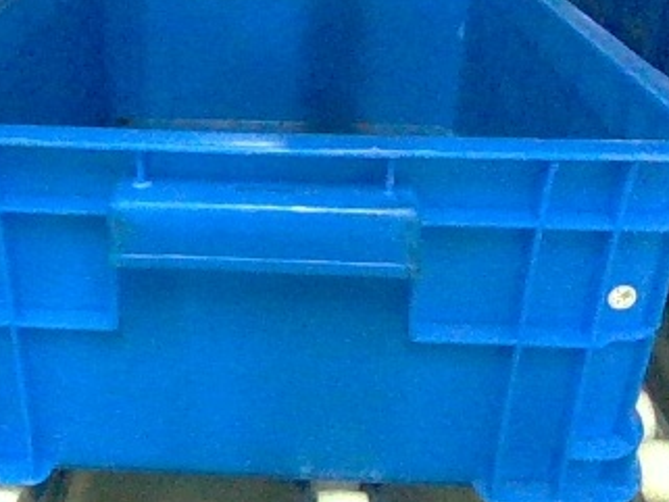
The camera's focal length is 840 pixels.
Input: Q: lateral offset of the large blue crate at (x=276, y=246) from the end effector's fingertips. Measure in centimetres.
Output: 0.2 centimetres left
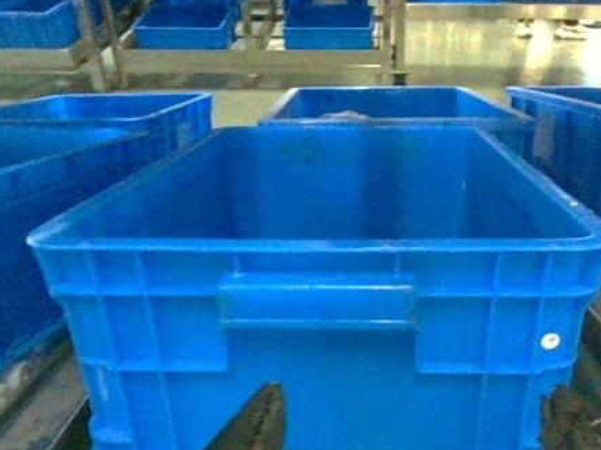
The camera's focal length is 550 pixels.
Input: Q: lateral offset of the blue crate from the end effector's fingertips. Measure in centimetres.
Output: 3.0 centimetres left
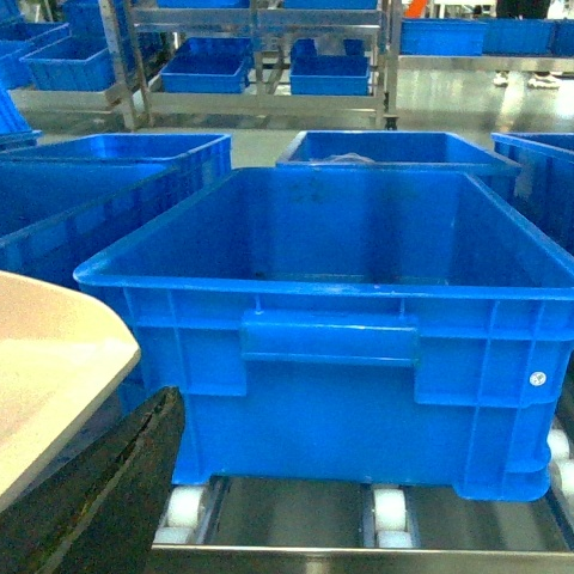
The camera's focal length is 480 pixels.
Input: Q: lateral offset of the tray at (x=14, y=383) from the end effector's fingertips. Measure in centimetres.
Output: 18.3 centimetres left
